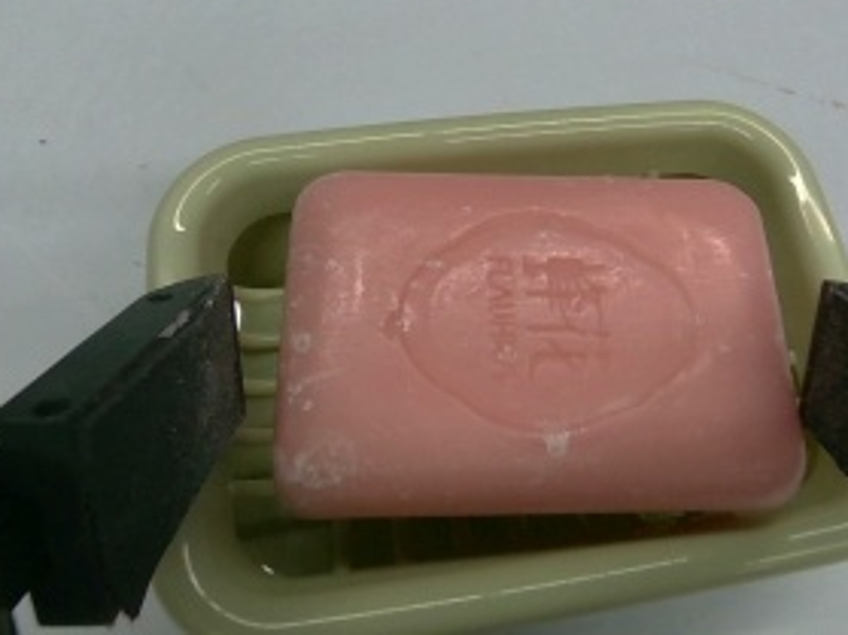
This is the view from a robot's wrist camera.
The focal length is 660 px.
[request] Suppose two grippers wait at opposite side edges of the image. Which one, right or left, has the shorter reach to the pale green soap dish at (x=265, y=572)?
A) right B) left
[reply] B
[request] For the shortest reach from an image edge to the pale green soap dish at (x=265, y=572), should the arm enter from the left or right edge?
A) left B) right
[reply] A
